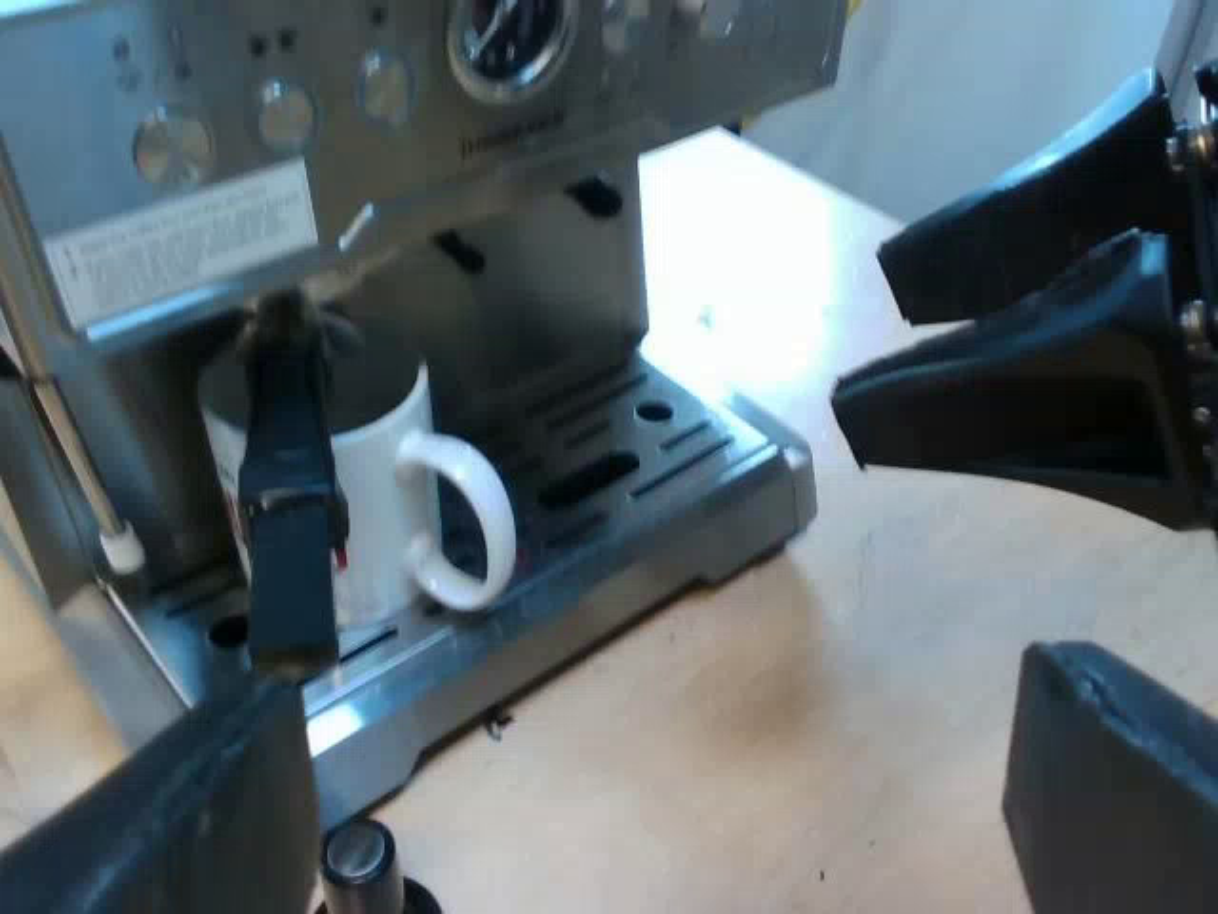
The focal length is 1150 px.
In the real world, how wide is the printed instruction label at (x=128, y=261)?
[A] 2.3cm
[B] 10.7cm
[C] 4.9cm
[A]

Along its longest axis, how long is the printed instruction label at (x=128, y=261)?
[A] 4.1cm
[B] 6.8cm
[B]

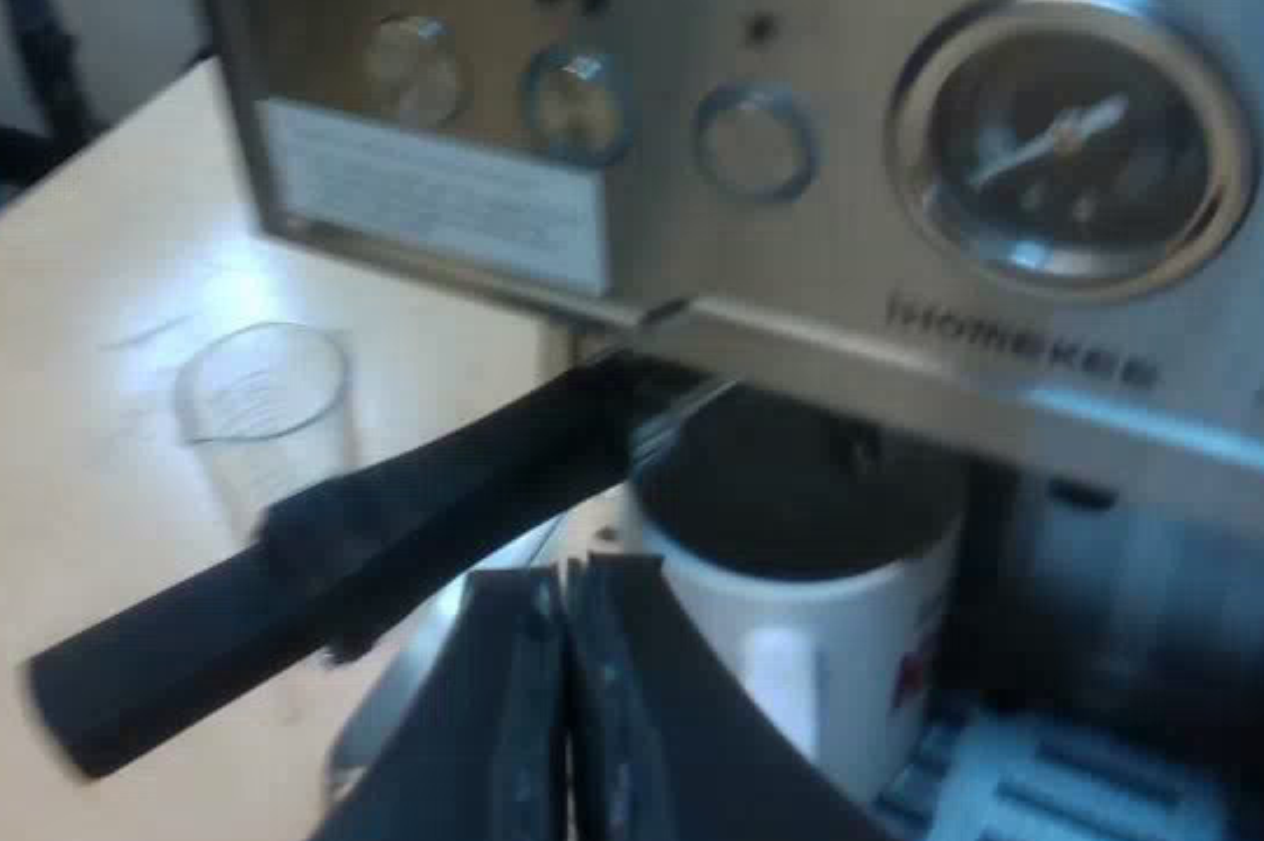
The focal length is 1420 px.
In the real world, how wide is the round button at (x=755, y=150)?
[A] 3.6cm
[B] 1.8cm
[B]

